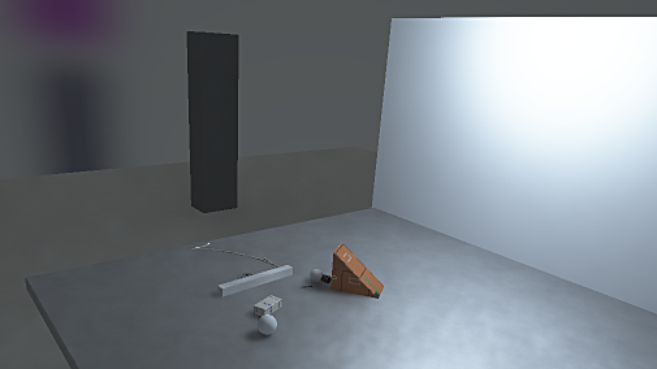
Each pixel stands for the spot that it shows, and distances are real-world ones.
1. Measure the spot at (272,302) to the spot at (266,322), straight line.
98 mm.
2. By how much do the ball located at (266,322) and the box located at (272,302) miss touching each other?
36 mm.
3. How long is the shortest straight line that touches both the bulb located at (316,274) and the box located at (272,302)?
130 mm.
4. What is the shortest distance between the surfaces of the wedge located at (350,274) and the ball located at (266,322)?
211 mm.
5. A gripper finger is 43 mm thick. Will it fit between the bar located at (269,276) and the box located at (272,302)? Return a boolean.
True
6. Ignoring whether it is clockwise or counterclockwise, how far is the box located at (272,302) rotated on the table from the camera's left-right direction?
59 degrees.
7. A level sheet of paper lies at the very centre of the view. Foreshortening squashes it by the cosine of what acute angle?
76 degrees.
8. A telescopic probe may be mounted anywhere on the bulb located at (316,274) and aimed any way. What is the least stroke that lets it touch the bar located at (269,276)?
45 mm.
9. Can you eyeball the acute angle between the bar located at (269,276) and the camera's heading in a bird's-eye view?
46 degrees.
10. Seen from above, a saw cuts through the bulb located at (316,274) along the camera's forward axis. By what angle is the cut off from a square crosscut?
34 degrees.
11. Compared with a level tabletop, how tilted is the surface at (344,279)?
90 degrees.
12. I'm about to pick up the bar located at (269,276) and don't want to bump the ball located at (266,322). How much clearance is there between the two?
148 mm.
